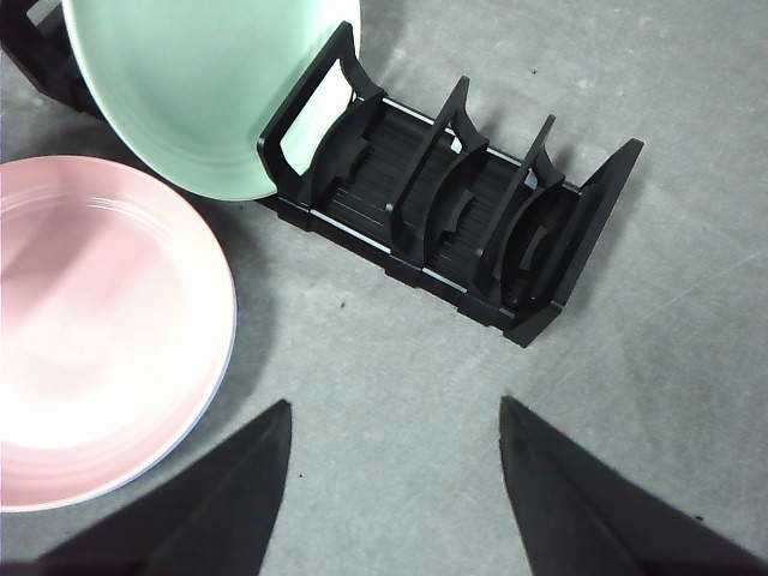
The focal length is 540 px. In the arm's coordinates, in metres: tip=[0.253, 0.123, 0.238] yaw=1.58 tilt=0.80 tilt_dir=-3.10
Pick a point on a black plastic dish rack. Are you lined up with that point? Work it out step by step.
Black plastic dish rack: at (462, 221)
Going straight down, the gripper lands at: (400, 488)
Error right in the image ≈ 0.038 m
Error up in the image ≈ 0.153 m
Image right, in the arm's axes = (cos(yaw), sin(yaw)) = (cos(1.58), sin(1.58)) = (-0.009, 1.000)
Image up, in the arm's axes = (-sin(yaw), cos(yaw)) = (-1.000, -0.009)
Move = error right × image right + error up × image up = 0.038 × (-0.009, 1.000) + 0.153 × (-1.000, -0.009) = (-0.153, 0.037) m
Goal = tip + move = (0.253, 0.123) + (-0.153, 0.037) = (0.100, 0.160) m
Length of the move = √((-0.153)² + 0.037²) = 0.157 m
Lined up (within 0.02 m)? 0.157 ≥ 0.02, so no
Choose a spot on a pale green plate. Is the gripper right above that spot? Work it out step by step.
Pale green plate: at (205, 84)
Going straight down, the gripper lands at: (400, 488)
Error right in the image ≈ -0.116 m
Error up in the image ≈ 0.216 m
Image right, in the arm's axes = (cos(yaw), sin(yaw)) = (cos(1.58), sin(1.58)) = (-0.009, 1.000)
Image up, in the arm's axes = (-sin(yaw), cos(yaw)) = (-1.000, -0.009)
Move = error right × image right + error up × image up = -0.116 × (-0.009, 1.000) + 0.216 × (-1.000, -0.009) = (-0.215, -0.118) m
Goal = tip + move = (0.253, 0.123) + (-0.215, -0.118) = (0.038, 0.005) m
Length of the move = √((-0.215)² + (-0.118)²) = 0.245 m
Lined up (within 0.02 m)? 0.245 ≥ 0.02, so no
